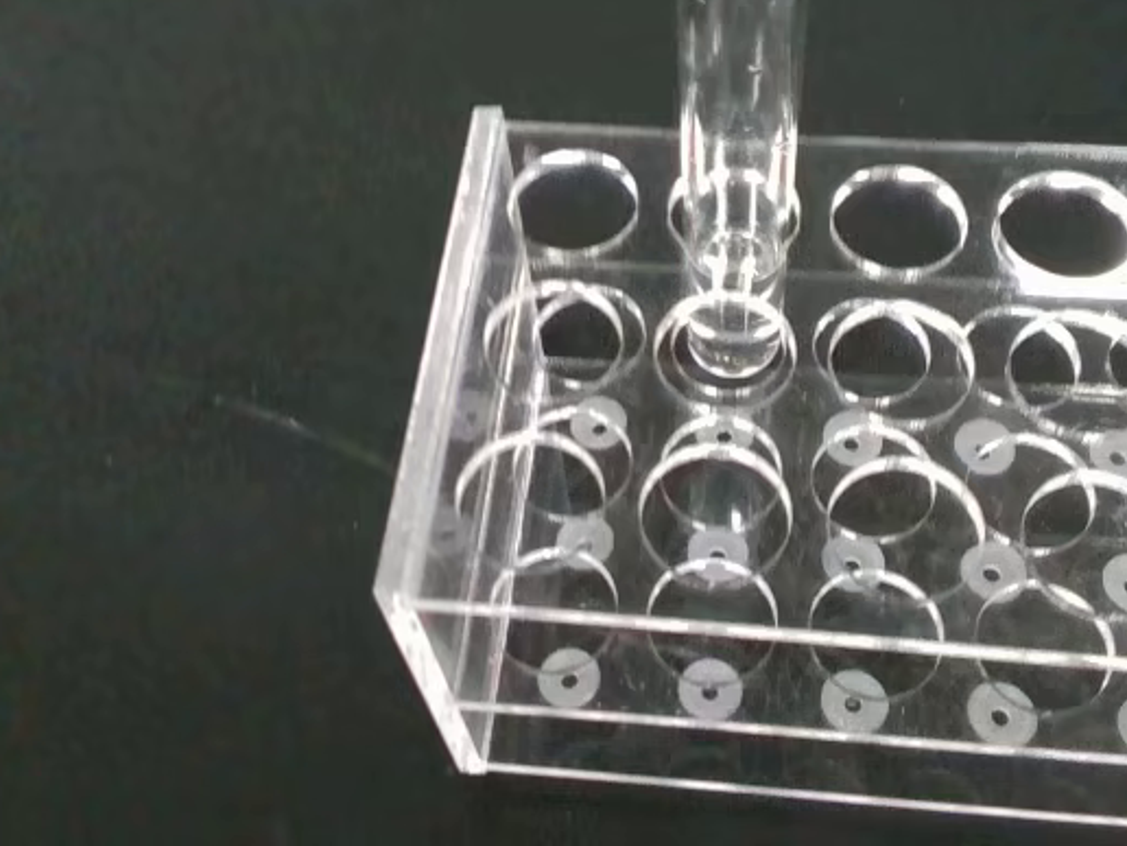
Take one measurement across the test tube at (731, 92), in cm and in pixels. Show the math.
Actual span ≈ 1.6 cm
Edge pixels: (679, 89), (799, 98)
Apparent span = √((799 - 679)² + (98 - 89)²) = 120 px
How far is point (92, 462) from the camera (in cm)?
26.4
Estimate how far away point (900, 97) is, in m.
0.306
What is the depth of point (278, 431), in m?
0.265
